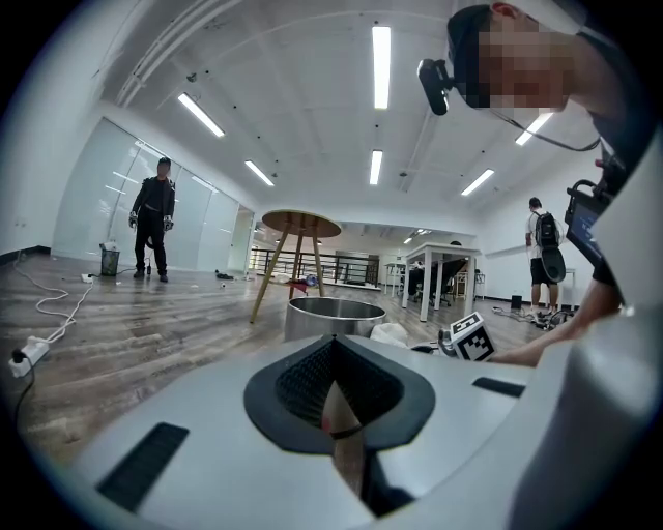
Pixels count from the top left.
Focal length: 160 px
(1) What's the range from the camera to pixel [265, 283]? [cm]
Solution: 97.8 cm
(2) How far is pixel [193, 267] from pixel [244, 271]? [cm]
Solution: 212.2 cm
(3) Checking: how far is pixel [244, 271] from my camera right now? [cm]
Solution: 533.6 cm
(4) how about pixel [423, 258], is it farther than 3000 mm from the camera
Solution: nope
